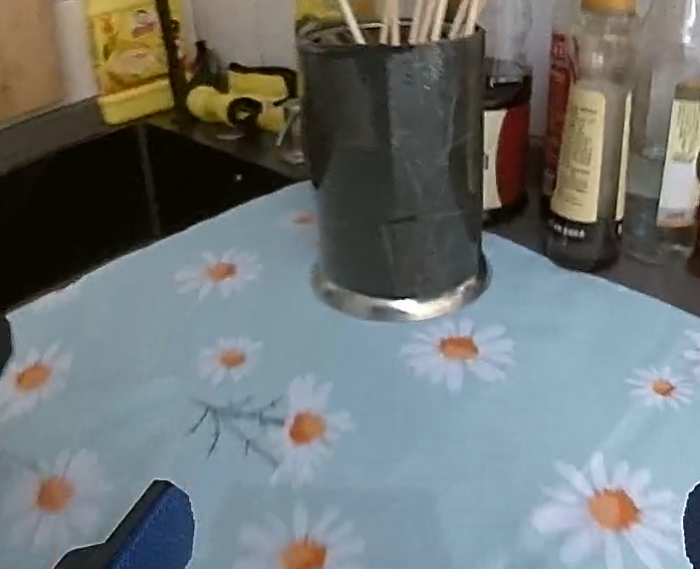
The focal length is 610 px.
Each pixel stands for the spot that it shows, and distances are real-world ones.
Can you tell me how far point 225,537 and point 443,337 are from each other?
0.170 m

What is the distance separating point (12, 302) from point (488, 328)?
705 mm

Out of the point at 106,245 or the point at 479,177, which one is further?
the point at 106,245

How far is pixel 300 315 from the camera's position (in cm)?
37.9

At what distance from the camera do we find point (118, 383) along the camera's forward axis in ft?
1.097

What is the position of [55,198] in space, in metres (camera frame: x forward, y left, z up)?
(0.779, 0.411, 0.120)

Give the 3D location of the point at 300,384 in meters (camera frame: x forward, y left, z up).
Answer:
(0.323, 0.027, -0.052)

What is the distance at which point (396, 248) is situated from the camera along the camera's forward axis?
13.68 inches

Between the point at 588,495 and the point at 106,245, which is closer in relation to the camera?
the point at 588,495

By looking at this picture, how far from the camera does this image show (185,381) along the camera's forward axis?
0.332 meters

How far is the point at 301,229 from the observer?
477mm

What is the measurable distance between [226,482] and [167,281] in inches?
7.78

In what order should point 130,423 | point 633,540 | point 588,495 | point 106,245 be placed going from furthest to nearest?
point 106,245
point 130,423
point 588,495
point 633,540

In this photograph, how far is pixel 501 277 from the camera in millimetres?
398

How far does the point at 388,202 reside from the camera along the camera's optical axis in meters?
0.333

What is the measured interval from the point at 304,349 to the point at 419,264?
8.2cm

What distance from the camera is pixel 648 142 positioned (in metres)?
0.356

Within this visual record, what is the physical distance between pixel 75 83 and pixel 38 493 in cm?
71.4

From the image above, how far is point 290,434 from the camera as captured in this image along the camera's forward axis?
11.50 inches

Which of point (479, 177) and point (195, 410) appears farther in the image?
point (479, 177)

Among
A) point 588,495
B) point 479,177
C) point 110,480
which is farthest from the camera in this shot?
point 479,177

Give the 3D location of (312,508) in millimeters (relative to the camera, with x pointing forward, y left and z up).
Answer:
(253, 18, -96)

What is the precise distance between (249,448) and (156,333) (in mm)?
125
